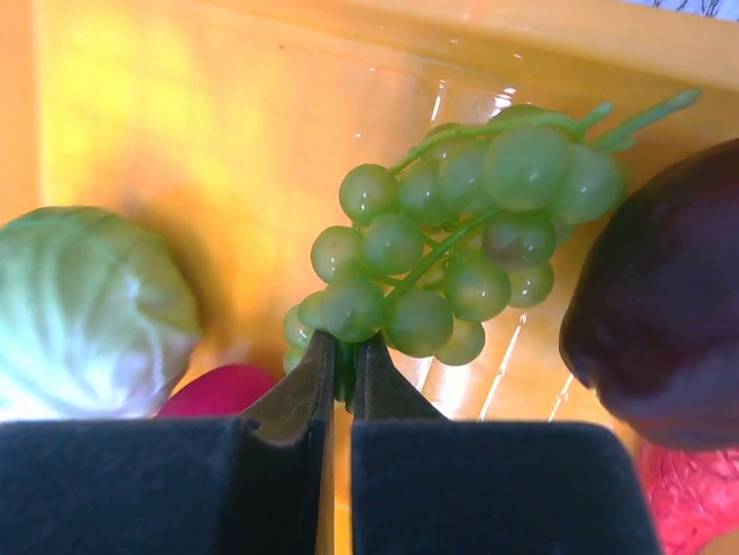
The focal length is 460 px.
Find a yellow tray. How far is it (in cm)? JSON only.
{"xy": [214, 120], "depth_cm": 19.9}
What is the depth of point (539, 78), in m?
0.15
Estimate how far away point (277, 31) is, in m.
0.18
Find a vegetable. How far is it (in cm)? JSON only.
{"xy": [650, 330], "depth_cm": 10.7}
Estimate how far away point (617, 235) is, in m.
0.12
